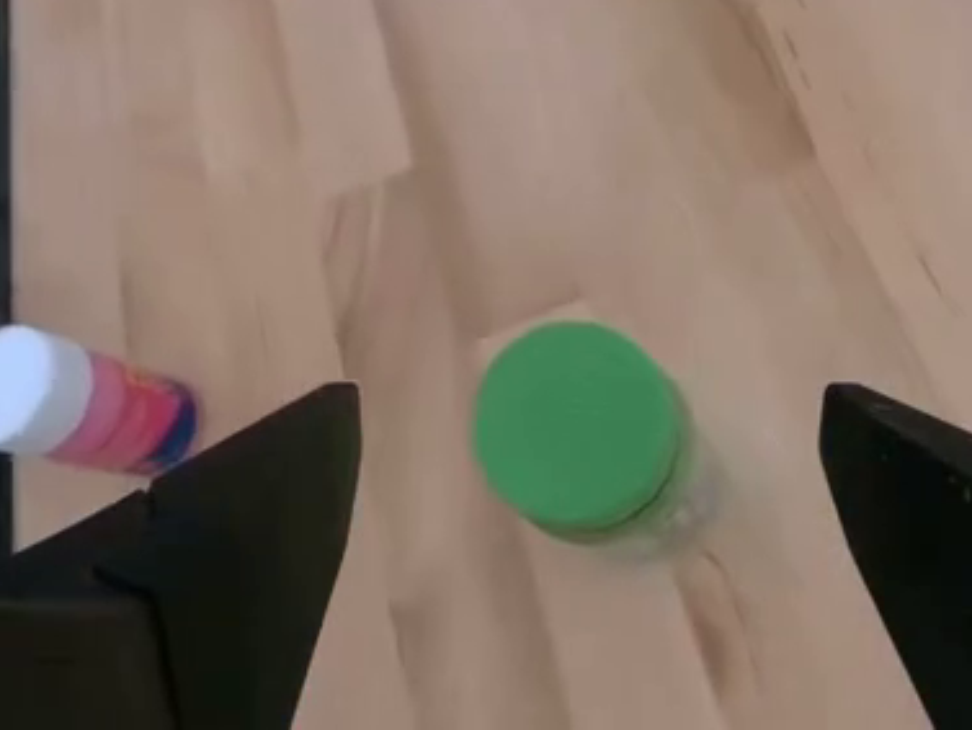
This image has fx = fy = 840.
In the gripper's forward direction, the gap from the tips to the pink bottle measures 5.0 inches.
In this image, the pink bottle sits on the gripper's left.
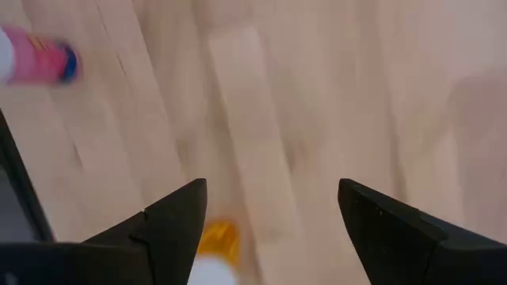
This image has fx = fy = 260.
In the gripper's forward direction, the gap from the tips to the white cap seen at (211, 272) measures 1.3 inches.
In this image, the pink bottle sits on the gripper's left.
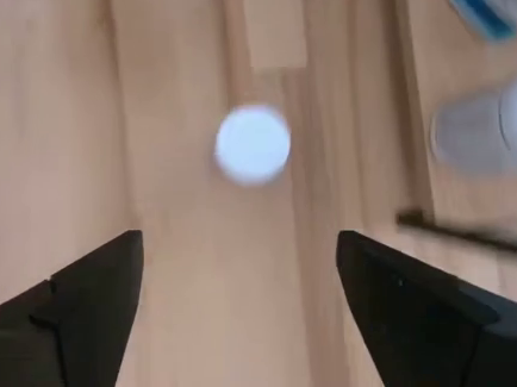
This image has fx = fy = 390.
In the gripper's forward direction, the gap from the tips to the white cap seen at (254, 133) measures 3.6 inches.
In this image, the white cap seen at (254, 133) sits on the gripper's right.
